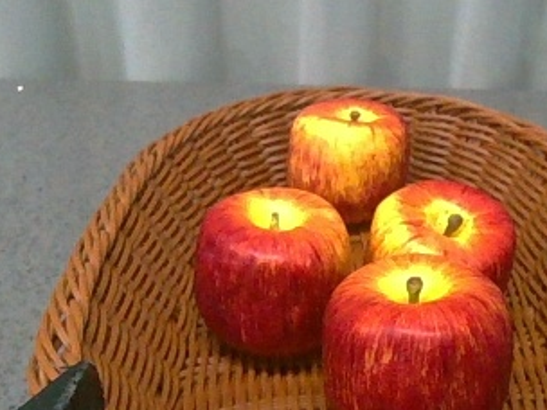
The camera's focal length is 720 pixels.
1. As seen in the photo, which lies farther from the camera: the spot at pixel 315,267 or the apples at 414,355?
The spot at pixel 315,267
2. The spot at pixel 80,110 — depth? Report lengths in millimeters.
620 millimeters
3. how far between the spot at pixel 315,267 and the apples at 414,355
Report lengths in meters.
0.069 meters
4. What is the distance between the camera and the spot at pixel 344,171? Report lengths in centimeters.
37.2 centimeters
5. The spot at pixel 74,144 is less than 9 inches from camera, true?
No
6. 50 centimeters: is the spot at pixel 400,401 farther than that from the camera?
No
